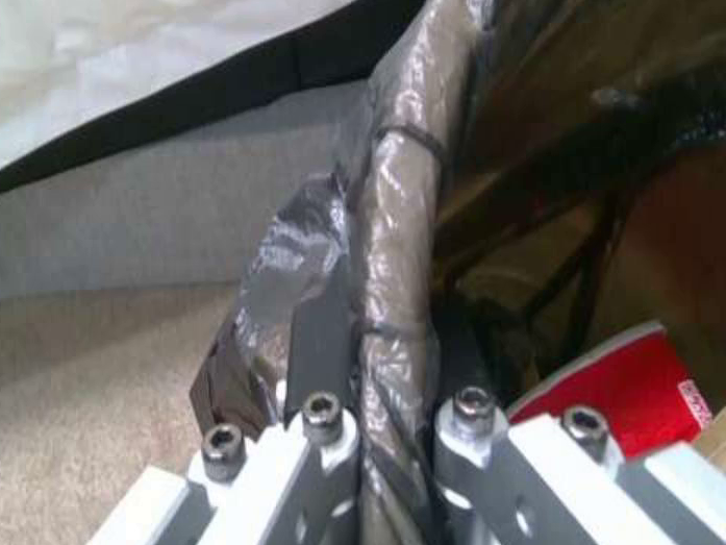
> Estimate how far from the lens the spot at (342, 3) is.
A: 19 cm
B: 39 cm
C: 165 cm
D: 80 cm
B
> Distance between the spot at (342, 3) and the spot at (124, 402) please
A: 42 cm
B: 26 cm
A
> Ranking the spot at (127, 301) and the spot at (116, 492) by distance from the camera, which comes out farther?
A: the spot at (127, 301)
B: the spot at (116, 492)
A
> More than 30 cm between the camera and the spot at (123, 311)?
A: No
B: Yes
B
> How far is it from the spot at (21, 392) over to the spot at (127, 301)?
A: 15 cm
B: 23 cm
A
